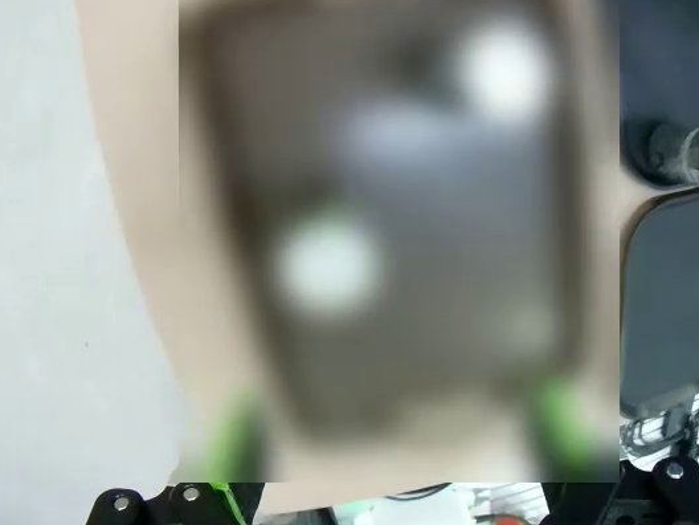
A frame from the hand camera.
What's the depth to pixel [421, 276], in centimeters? Around 39.1 centimetres.
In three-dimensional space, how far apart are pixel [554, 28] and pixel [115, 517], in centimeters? Around 40.5 centimetres.
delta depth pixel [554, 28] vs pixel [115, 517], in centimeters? Around 24.6 centimetres.
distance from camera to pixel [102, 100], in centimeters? Around 32.2 centimetres.
